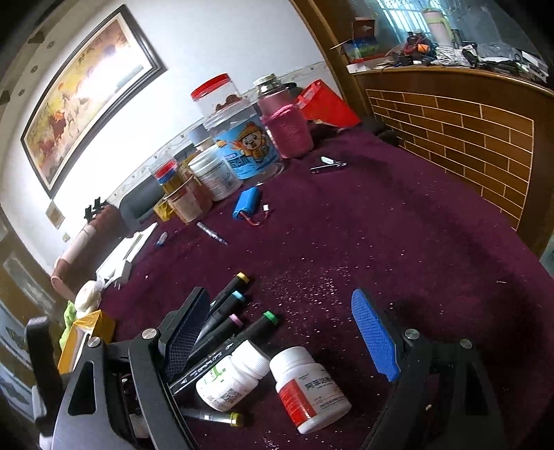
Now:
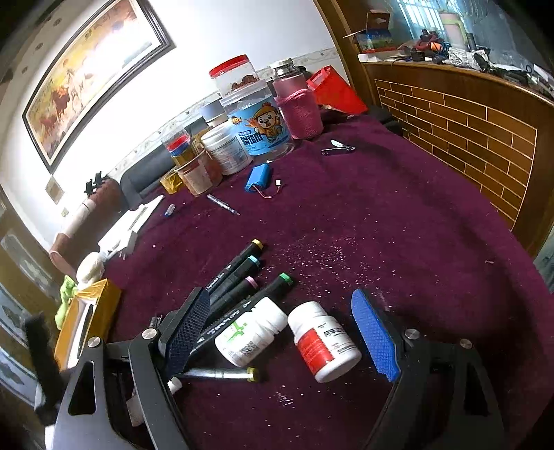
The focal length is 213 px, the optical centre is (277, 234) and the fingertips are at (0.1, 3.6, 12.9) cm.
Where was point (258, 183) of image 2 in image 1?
[245, 209]
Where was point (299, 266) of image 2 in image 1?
[286, 301]
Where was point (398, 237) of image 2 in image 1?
[395, 263]
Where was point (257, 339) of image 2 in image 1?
[238, 386]
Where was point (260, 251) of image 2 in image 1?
[245, 286]
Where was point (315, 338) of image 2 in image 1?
[296, 391]
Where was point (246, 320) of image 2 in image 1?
[225, 365]
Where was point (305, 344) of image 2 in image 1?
[286, 396]
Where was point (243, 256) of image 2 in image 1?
[228, 292]
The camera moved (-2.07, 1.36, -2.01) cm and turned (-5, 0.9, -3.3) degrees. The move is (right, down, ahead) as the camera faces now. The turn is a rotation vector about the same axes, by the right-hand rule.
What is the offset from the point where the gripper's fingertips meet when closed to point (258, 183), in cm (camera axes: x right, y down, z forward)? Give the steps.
In image 1: (245, 209)
Lens distortion: small
Without the rotation = (245, 209) rotated by (5, -0.9, 3.3) degrees = (243, 188)
Parallax in x = 243 − 258 = -15 px
Pixels from centre = 243 − 277 = -34 px
Depth = (focal length × move right − pixels from centre × move ahead) / parallax = (213 × (-2.07) − (-34) × (-2.01)) / (-15) = (-440.91 − 68.34) / (-15) = -509.25 / (-15) = 34.0 cm
Right of the camera ≈ -3.2 cm
Down from the camera ≈ -8.2 cm
From the fingertips = (right, down, depth) − fingertips = (-3.2, -8.2, 34.0) − (0.1, 3.6, 12.9) = (-3.3, -11.8, 21.1) cm
Between the fingers? no
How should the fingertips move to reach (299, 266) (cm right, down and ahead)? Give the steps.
In image 1: (286, 301)
Lens distortion: small
Without the rotation = (286, 301) rotated by (5, -0.9, 3.3) degrees = (279, 281)
Parallax in x = 279 − 299 = -20 px
Pixels from centre = 279 − 277 = 2 px
Depth = (focal length × move right − pixels from centre × move ahead) / parallax = (213 × (-2.07) − 2 × (-2.01)) / (-20) = (-440.91 − (-4.02)) / (-20) = -436.89 / (-20) = 21.8 cm
Right of the camera = (x − centre x) × depth / focal length = (299 − 277) × 21.8 / 213 = 2.3 cm
Down from the camera = (y − centre y) × depth / focal length = (266 − 234) × 21.8 / 213 = 3.3 cm
From the fingertips = (right, down, depth) − fingertips = (2.3, 3.3, 21.8) − (0.1, 3.6, 12.9) = (2.2, -0.3, 8.9) cm
Between the fingers? no
